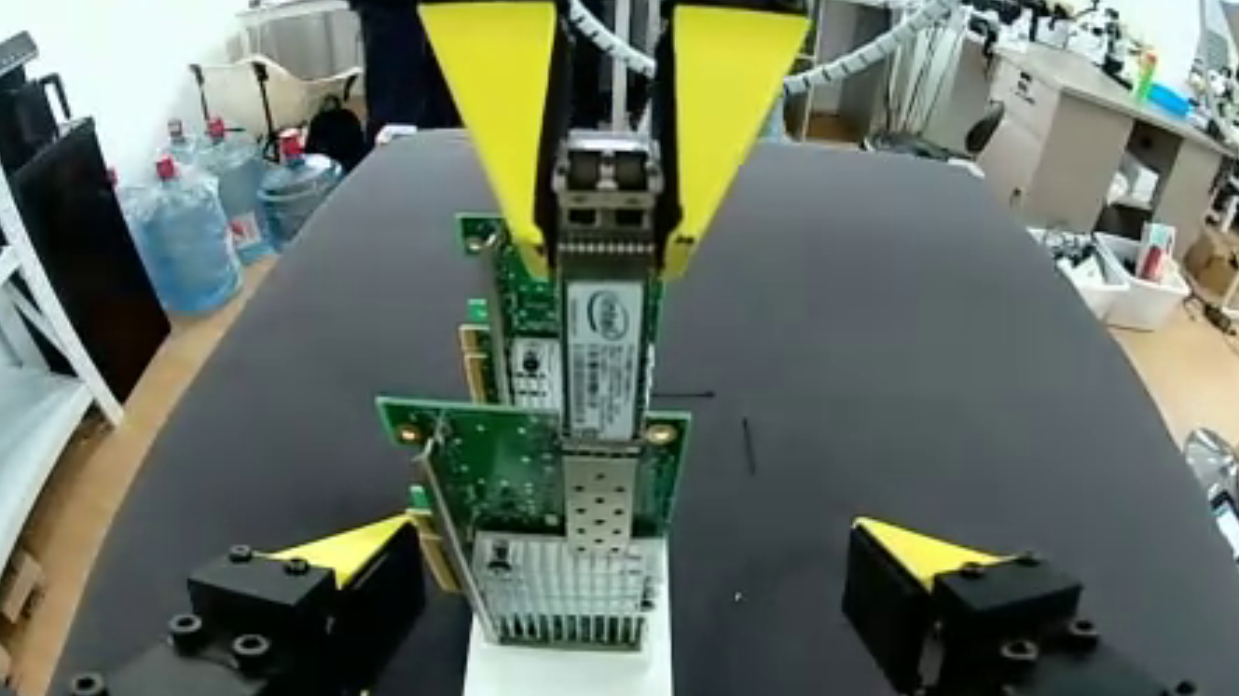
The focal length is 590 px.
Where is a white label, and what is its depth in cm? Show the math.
Position in the image: (599, 306)
Edge pixels: (566, 361), (639, 361)
Size in the image = 639 - 566 = 73 px
Real size ≈ 1.3 cm
Depth = focal length * real size / size in the image = 590 * 1.3 / 73 = 10.5 cm
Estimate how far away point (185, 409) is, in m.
0.285
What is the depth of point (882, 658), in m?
0.083
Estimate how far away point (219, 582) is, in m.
0.061
